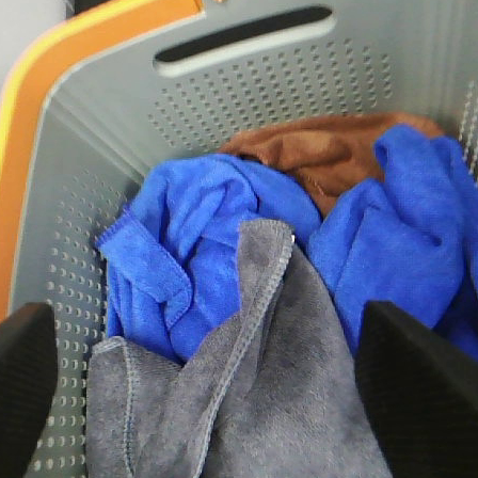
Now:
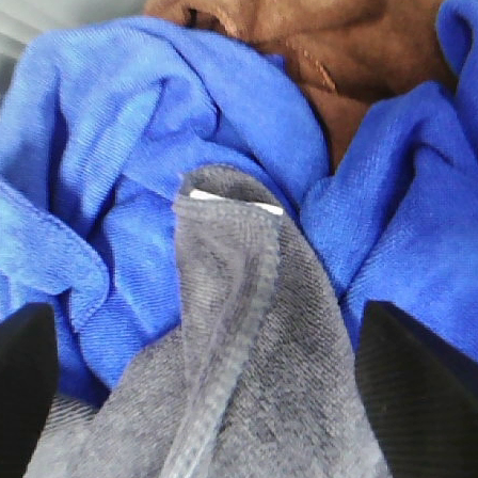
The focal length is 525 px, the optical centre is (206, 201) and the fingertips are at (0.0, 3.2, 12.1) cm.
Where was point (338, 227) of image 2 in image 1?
[326, 250]
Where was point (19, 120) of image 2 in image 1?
[146, 203]
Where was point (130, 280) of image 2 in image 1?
[204, 296]
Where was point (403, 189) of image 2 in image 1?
[358, 225]
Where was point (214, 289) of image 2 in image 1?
[257, 274]
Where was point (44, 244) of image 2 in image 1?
[158, 266]
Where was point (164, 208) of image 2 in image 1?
[227, 250]
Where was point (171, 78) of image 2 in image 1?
[232, 181]
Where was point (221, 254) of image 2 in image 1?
[262, 251]
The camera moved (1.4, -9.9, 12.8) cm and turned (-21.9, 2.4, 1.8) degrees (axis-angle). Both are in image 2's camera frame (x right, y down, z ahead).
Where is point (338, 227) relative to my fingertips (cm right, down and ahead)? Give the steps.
Match in image 1: (326, 250)
Lens distortion: small
With the camera's turn undone = (326, 250) rotated by (21.9, -2.4, -1.8) degrees = (305, 42)
Parallax in y = 42 − 227 = -185 px
Pixels from centre = 42 − 201 = -159 px
Depth = (focal length × move down − pixels from centre × move ahead) / parallax = (525 × (-9.9) − (-159) × 12.8) / (-185) = (-5197.5 − (-2035.2)) / (-185) = -3162.3 / (-185) = 17.1 cm
Right of the camera = (x − centre x) × depth / focal length = (338 − 206) × 17.1 / 525 = 4.3 cm
Down from the camera = (y − centre y) × depth / focal length = (227 − 201) × 17.1 / 525 = 0.8 cm
From the fingertips = (right, down, depth) − fingertips = (4.3, 0.8, 17.1) − (0.0, 3.2, 12.1) = (4.3, -2.4, 5.0) cm
Would the fingertips close on that exact spot? no
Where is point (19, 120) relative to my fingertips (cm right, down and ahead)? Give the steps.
Match in image 1: (146, 203)
Lens distortion: small
With the camera's turn undone = (146, 203) rotated by (21.9, -2.4, -1.8) degrees = (115, -6)
Parallax in y = -6 − 120 = -126 px
Pixels from centre = -6 − 201 = -207 px
Depth = (focal length × move down − pixels from centre × move ahead) / parallax = (525 × (-9.9) − (-207) × 12.8) / (-126) = (-5197.5 − (-2649.6)) / (-126) = -2547.9 / (-126) = 20.2 cm
Right of the camera = (x − centre x) × depth / focal length = (19 − 206) × 20.2 / 525 = -7.2 cm
Down from the camera = (y − centre y) × depth / focal length = (120 − 201) × 20.2 / 525 = -3.1 cm
From the fingertips = (right, down, depth) − fingertips = (-7.2, -3.1, 20.2) − (0.0, 3.2, 12.1) = (-7.2, -6.3, 8.1) cm
Would the fingertips close on that exact spot? no
